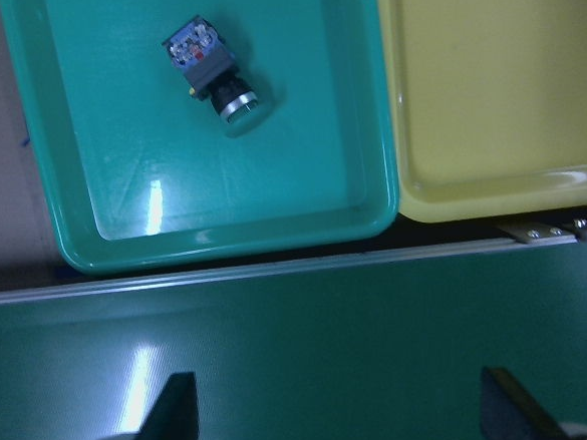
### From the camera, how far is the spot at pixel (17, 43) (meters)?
0.314 m

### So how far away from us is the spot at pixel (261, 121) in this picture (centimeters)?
33.9 cm

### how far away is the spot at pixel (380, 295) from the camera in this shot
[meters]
0.303 m

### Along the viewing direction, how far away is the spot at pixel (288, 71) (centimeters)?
33.3 cm

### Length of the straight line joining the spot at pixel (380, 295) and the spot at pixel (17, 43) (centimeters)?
29.5 cm

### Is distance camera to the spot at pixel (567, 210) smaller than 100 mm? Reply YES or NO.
NO

